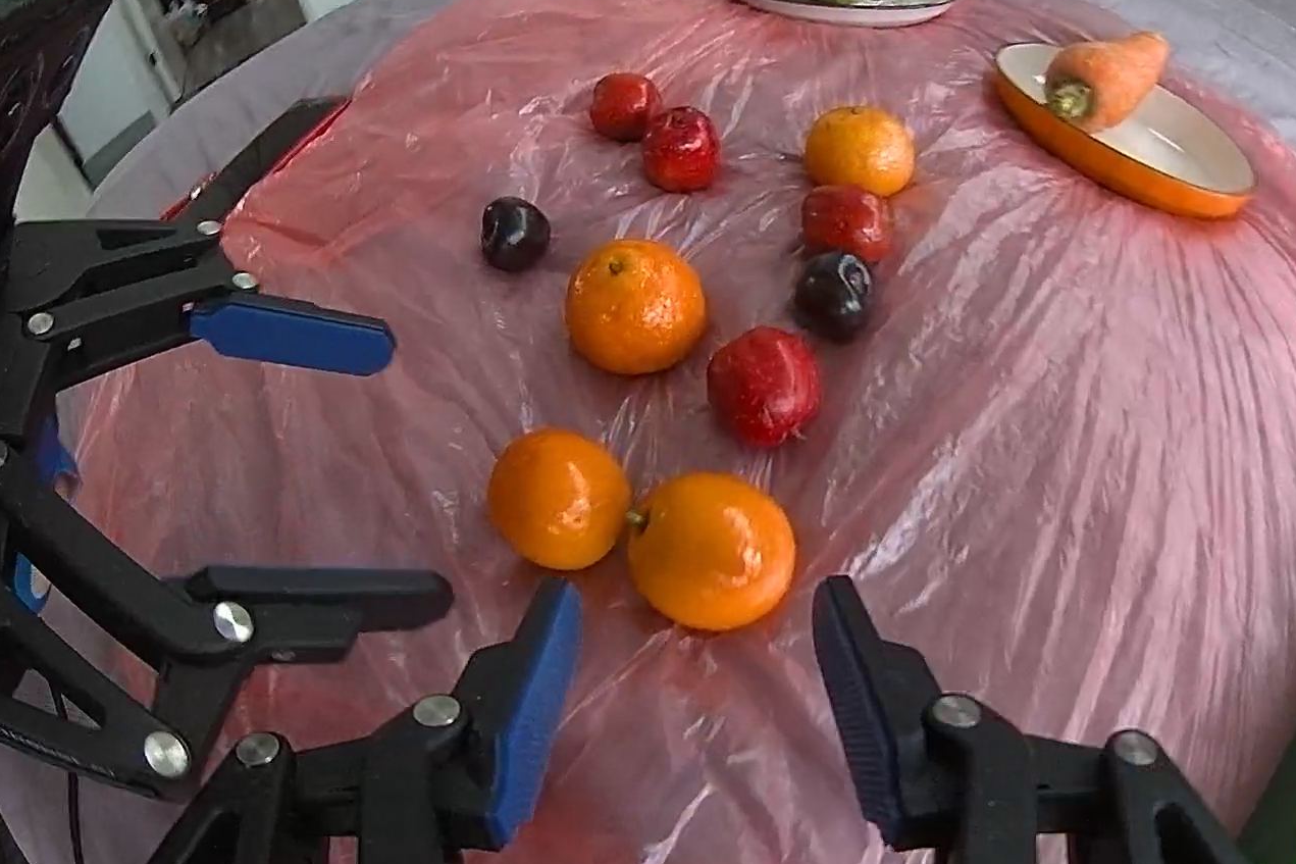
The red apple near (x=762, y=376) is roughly 3.2 centimeters across.
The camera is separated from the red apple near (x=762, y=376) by 17.1 centimeters.
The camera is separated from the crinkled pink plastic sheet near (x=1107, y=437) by 16.1 centimeters.
